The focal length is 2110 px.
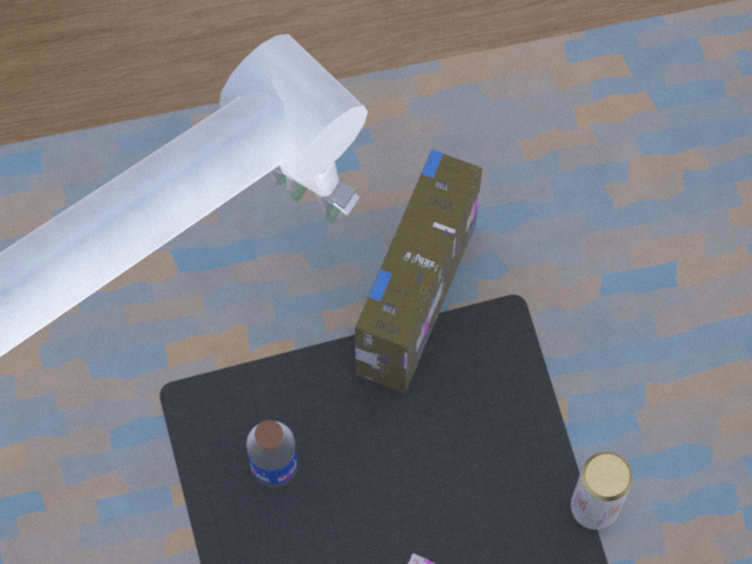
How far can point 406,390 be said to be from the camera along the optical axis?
234.0cm

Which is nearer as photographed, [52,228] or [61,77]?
[52,228]

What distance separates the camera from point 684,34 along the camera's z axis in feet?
8.183

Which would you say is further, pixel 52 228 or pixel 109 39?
pixel 109 39

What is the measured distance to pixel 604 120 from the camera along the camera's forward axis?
2.457 m

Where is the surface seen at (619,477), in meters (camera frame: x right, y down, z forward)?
(0.251, 0.201, 2.172)

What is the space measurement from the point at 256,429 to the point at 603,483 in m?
0.363

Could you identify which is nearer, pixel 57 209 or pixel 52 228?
pixel 52 228

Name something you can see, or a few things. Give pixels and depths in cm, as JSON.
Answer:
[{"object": "box", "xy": [417, 271], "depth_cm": 221.5}, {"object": "bottle", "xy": [272, 454], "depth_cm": 221.0}]

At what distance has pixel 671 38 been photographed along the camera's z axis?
8.178 feet

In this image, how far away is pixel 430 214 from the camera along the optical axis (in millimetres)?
2237

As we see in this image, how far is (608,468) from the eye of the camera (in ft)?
7.136

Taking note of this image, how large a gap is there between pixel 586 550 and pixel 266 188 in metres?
0.552

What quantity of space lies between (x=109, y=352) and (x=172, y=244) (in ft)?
0.479

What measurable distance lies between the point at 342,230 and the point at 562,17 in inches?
41.67

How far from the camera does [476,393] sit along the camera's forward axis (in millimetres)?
2343

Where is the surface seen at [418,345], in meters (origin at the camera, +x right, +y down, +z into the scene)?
(0.047, 0.069, 2.293)

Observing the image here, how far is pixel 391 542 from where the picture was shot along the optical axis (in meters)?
2.285
